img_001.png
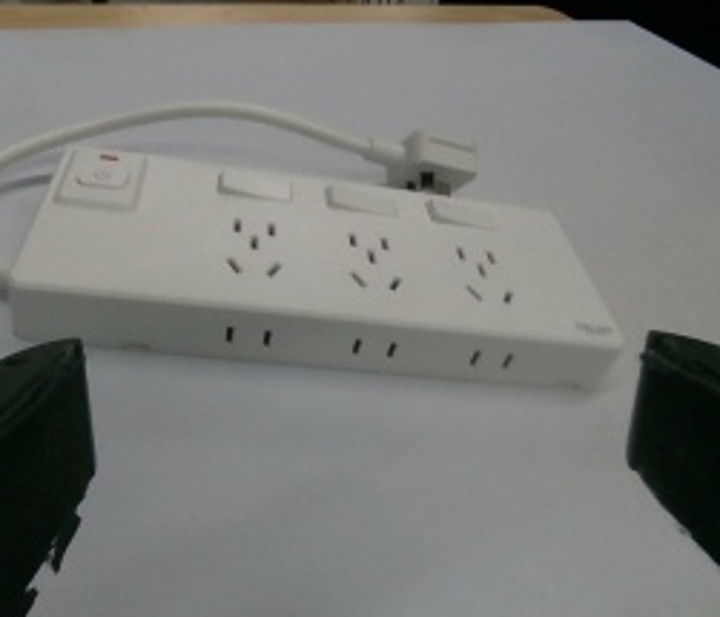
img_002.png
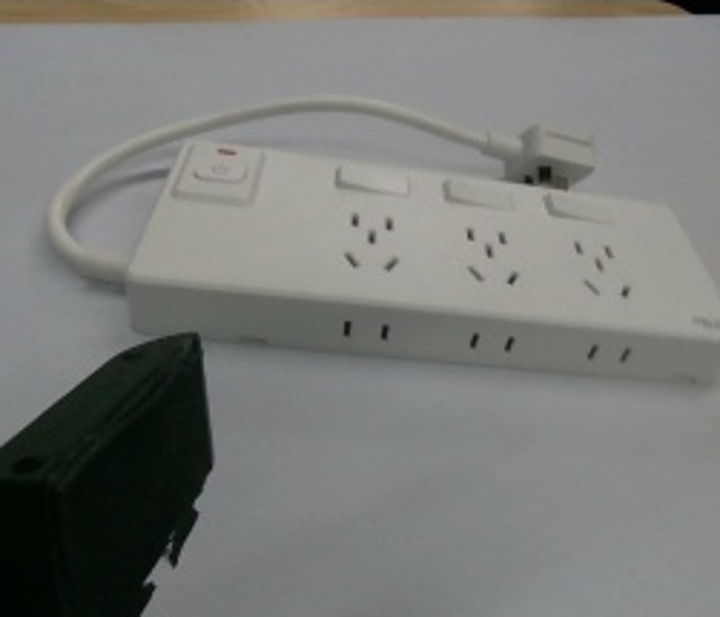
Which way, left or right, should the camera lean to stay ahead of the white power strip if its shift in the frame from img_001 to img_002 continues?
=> Right
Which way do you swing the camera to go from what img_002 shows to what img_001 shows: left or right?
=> Right
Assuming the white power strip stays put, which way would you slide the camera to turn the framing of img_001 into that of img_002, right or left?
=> Left
